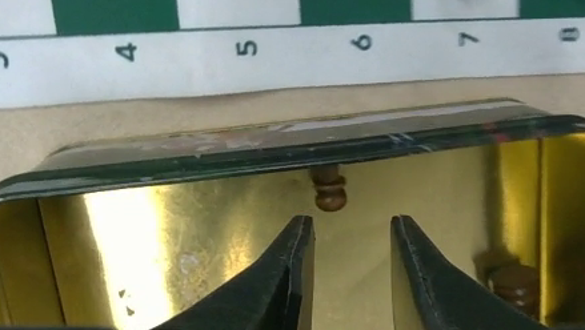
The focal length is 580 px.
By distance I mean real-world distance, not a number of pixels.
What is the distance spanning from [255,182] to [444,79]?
0.073 m

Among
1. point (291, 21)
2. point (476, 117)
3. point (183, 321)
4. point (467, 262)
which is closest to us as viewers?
point (183, 321)

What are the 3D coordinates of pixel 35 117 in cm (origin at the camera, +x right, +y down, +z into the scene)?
(-7.8, -1.5, 18.7)

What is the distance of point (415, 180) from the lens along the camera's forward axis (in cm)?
19.8

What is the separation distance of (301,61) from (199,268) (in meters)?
0.077

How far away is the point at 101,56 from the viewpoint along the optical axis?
0.600 ft

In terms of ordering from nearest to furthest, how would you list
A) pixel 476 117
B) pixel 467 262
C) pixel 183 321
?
pixel 183 321
pixel 476 117
pixel 467 262

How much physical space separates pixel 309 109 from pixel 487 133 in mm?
64

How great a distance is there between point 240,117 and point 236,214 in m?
0.032

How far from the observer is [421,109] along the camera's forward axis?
0.194 meters

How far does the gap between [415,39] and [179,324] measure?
138 mm

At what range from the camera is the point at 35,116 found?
18.7 cm

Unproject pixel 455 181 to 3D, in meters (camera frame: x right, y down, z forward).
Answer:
(0.057, 0.006, 0.200)

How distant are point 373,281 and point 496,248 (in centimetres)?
4.7

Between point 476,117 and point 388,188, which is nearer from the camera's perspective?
point 476,117

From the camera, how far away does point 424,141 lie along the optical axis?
0.480 ft

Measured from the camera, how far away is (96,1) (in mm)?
179

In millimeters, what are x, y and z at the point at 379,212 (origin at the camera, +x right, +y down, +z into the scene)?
(30, 16, 200)

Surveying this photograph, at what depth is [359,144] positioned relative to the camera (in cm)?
14.6

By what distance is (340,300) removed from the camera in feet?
0.680

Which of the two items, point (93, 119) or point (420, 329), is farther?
point (93, 119)

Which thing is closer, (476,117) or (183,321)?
(183,321)

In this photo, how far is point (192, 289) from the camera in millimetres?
201
